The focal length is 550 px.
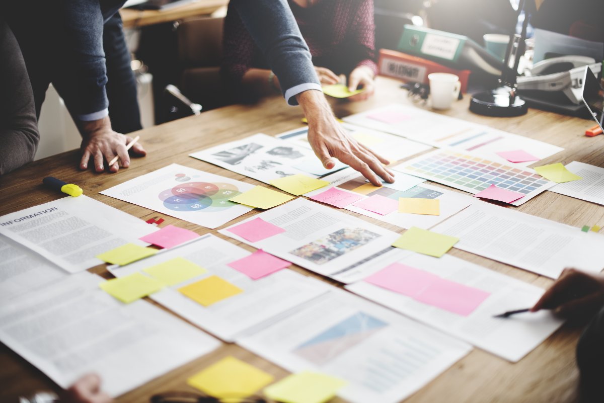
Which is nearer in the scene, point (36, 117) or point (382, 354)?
point (382, 354)

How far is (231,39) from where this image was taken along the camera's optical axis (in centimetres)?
210

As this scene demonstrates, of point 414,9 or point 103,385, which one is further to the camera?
point 414,9

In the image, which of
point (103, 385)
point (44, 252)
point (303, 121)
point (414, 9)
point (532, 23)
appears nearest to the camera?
point (103, 385)

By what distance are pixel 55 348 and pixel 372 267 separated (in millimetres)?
539

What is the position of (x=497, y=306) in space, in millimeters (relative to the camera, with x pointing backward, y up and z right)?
(-908, -173, 320)

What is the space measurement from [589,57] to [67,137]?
2.31 meters

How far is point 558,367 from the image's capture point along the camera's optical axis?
78 cm

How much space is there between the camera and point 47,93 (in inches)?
99.3

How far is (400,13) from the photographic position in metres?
3.22

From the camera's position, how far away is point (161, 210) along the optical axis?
4.07 feet

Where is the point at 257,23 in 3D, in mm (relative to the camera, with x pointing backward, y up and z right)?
(-1668, 535, -133)

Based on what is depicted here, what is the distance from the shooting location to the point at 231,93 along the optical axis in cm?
215

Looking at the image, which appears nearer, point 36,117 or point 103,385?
point 103,385

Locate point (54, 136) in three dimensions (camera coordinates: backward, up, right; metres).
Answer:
(-2.55, 0.30, -1.14)

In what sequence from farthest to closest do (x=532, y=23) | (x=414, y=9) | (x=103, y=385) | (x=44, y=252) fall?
(x=414, y=9) > (x=532, y=23) > (x=44, y=252) > (x=103, y=385)

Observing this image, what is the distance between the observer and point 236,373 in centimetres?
76

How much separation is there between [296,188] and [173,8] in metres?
2.67

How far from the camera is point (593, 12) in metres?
2.03

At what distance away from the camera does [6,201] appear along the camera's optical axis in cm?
127

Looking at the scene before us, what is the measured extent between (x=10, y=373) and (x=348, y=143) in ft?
3.10

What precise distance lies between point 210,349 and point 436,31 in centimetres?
175

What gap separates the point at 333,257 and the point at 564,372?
0.43 m
